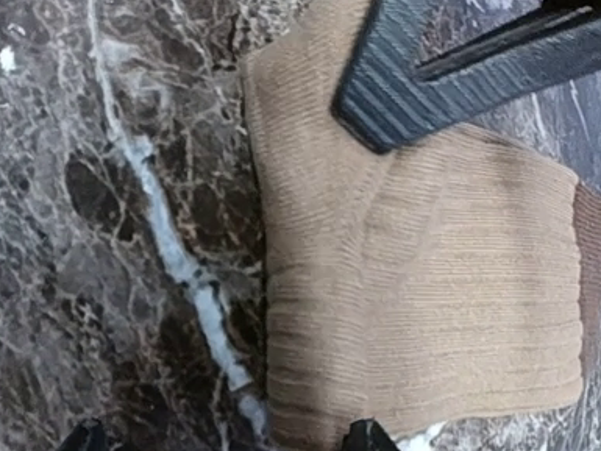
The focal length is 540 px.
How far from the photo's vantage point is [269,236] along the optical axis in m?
0.107

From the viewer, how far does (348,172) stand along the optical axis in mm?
103

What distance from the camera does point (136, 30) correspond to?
4.07 inches

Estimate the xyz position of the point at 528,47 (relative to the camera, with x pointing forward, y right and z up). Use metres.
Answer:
(0.091, 0.043, 0.033)

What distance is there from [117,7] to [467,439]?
152 millimetres

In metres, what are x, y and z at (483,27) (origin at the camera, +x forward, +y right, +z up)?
(0.161, 0.061, 0.064)

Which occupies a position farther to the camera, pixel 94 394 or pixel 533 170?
pixel 533 170

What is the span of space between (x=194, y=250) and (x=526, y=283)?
0.354 feet

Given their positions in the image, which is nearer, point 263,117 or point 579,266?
point 263,117

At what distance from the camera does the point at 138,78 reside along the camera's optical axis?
0.339 ft

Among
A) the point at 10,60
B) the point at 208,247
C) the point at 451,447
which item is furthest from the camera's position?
the point at 451,447

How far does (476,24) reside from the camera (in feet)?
0.524

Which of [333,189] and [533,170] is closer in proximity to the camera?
[333,189]

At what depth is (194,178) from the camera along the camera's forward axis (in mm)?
109

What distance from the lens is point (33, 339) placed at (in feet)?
0.297

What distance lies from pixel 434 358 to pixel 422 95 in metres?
0.073

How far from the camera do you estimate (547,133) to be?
17.7 centimetres

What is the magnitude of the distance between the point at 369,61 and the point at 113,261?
0.202ft

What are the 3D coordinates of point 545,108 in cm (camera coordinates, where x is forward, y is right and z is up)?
(17.8, 8.9, 4.2)

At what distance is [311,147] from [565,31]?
54 millimetres

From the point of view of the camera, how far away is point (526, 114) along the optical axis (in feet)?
0.560

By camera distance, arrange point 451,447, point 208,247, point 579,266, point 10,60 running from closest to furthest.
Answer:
point 10,60
point 208,247
point 451,447
point 579,266

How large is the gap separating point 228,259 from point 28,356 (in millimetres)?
46
